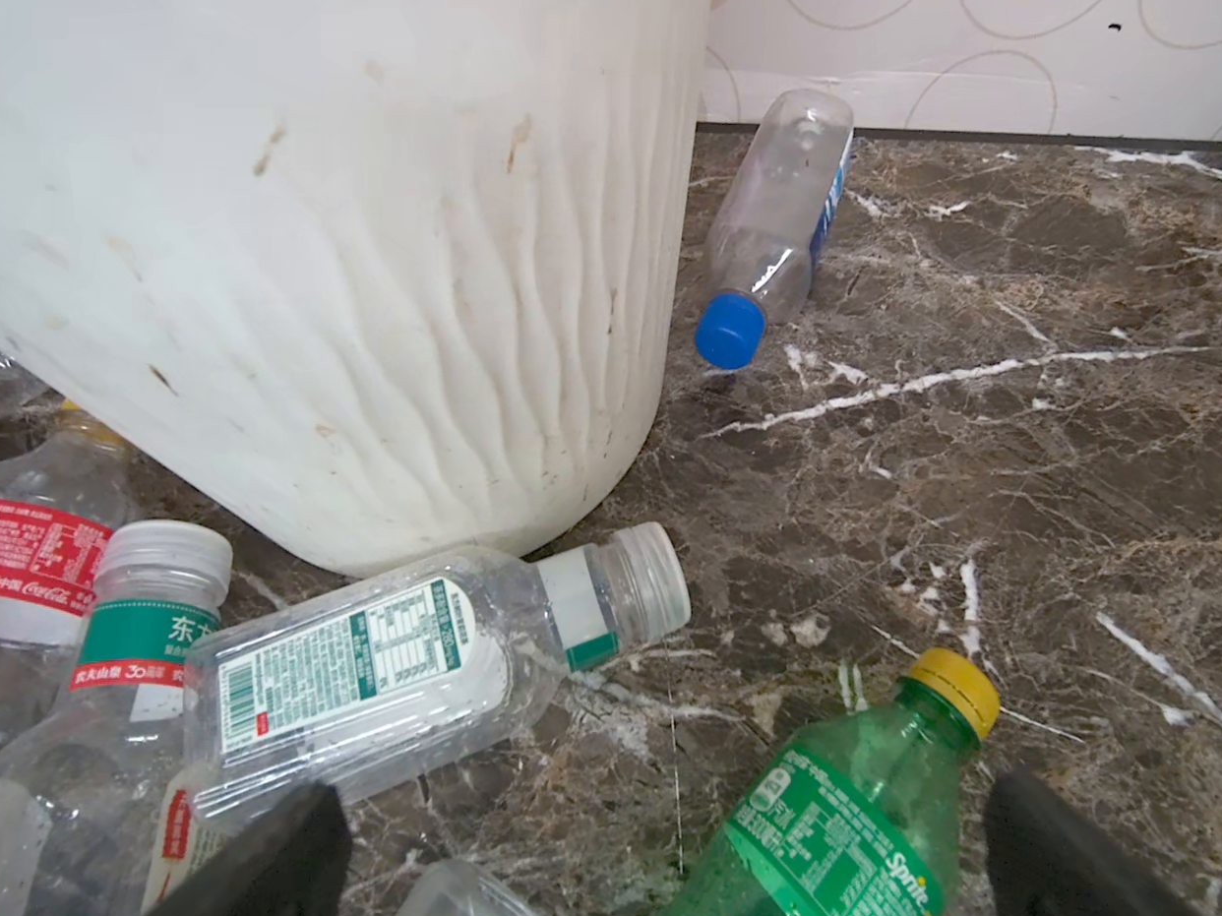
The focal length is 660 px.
[INFO] grip width for the blue-capped bottle at 775,216: 53 millimetres.
[INFO] the blue-capped bottle at 775,216 z distance from camera: 321 millimetres.
